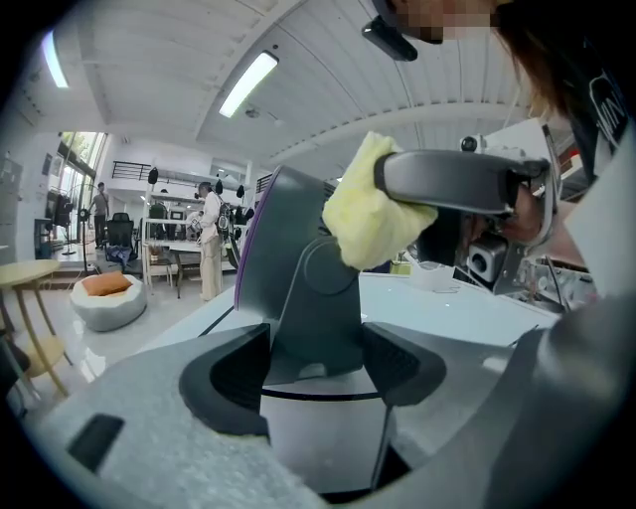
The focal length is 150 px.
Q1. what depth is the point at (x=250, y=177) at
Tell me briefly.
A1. 3.2 metres, roughly.

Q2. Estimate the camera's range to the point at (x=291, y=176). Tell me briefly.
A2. I'd estimate 0.1 metres.

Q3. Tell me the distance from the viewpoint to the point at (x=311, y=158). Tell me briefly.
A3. The depth is 3.4 metres.

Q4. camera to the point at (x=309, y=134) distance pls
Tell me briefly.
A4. It's about 2.5 metres away.

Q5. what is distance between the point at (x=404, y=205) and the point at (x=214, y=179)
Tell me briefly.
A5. Roughly 3.2 metres in a straight line.

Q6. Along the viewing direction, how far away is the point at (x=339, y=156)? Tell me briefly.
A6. Depth: 3.3 metres.

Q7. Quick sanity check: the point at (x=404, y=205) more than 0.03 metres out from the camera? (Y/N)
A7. Y

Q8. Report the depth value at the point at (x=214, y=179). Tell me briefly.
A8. Its depth is about 2.3 metres.

